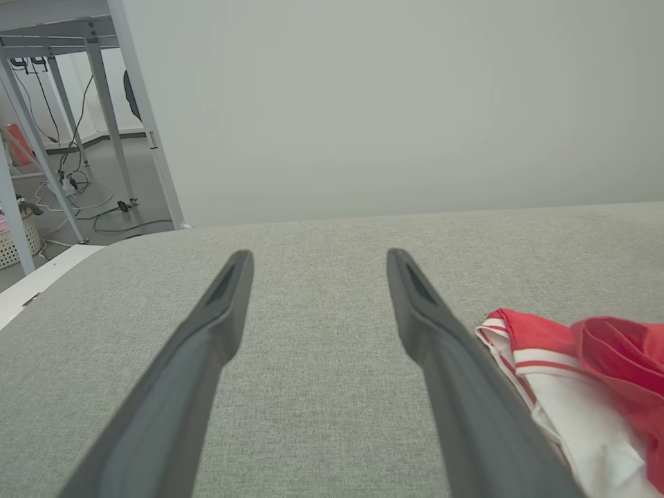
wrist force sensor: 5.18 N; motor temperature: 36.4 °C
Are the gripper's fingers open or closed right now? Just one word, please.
Open
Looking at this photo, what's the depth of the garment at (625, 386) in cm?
Its depth is about 18.3 cm.
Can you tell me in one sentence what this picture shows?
Two dark gripper fingers reach over a grey fabric-like surface with crumpled red and white cloth at the right, a pale panel behind it, and a metal frame and cables on the floor in the background at the left.
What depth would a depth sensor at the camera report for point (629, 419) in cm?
It's 18.9 cm away.
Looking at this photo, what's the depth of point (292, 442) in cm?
The camera is 21.6 cm from point (292, 442).
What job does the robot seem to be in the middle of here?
Probably handling or folding clothes
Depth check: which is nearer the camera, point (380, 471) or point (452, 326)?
The closer one is point (452, 326).
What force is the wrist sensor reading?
5.18 N
